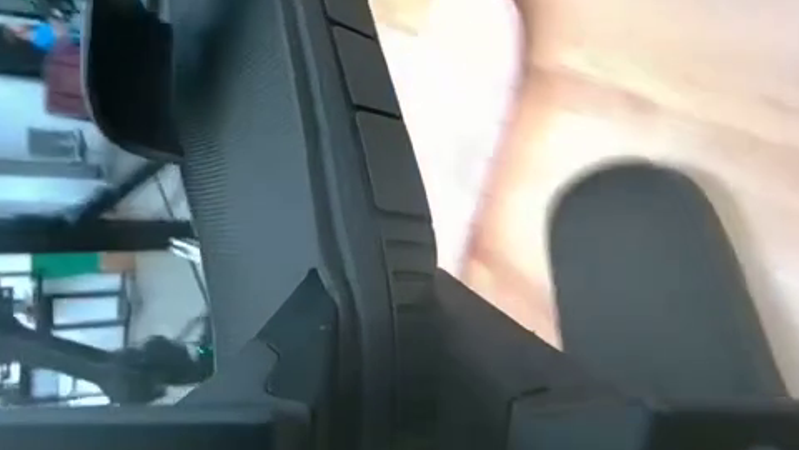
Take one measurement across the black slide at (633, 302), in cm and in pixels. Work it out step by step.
Physical size: about 9.2 cm
Endpoints: (561, 329), (739, 265)
Apparent size = sqrt((739 - 561)^2 + (329 - 265)^2) = 189 px
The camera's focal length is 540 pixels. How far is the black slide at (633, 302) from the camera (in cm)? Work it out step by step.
Depth = focal length * physical size / apparent size = 540 * 9.2 / 189 = 26.3 cm
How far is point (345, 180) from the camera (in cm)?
10.1
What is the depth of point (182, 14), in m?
0.186
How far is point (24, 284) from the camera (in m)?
5.544
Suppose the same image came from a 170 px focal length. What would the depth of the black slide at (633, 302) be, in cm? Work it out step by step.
Depth = focal length * physical size / apparent size = 170 * 9.2 / 189 = 8.3 cm
